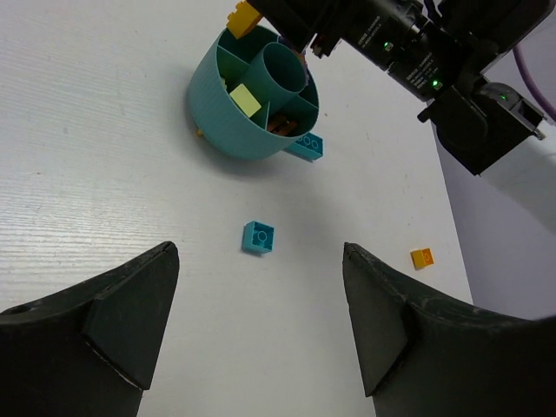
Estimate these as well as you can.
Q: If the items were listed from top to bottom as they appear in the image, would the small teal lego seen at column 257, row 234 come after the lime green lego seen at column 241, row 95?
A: Yes
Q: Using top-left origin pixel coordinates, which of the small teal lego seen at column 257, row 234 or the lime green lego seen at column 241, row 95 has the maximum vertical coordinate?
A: The small teal lego
